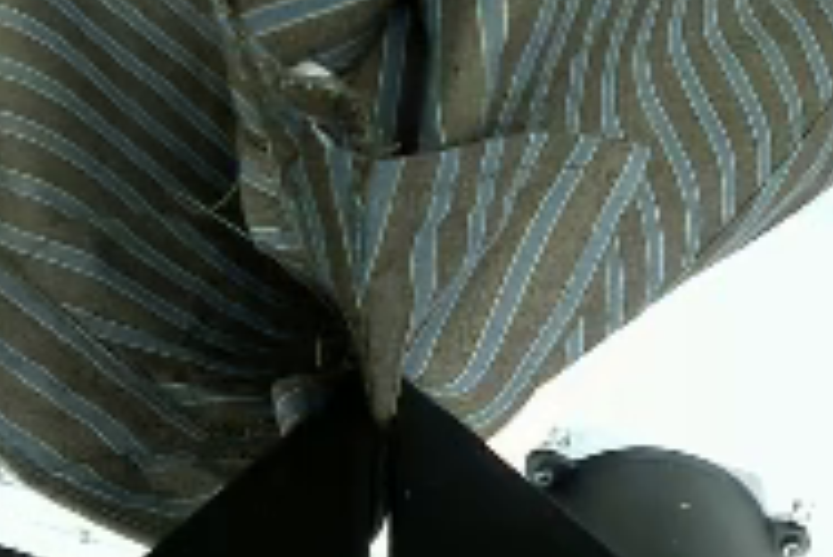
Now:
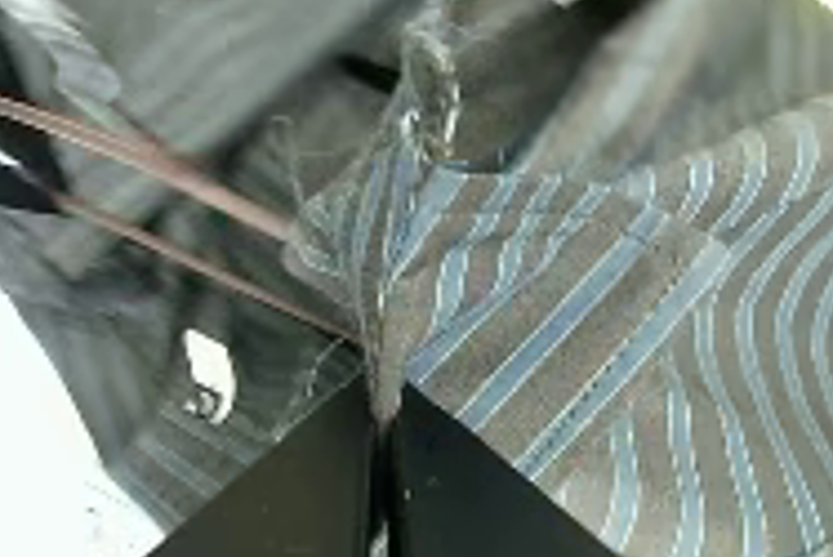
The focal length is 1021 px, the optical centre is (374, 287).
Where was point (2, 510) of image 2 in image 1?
out of view
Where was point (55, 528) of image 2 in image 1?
out of view
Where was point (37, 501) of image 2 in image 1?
out of view
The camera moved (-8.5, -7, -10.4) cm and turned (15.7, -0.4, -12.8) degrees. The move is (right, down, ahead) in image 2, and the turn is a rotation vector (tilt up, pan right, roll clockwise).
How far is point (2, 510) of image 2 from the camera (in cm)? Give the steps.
Same point in image 1: out of view, so can't triangulate
Depth by eye ≈ 52.8 cm
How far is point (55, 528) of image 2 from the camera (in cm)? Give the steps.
Same point in image 1: out of view, so can't triangulate
Depth by eye ≈ 52.2 cm
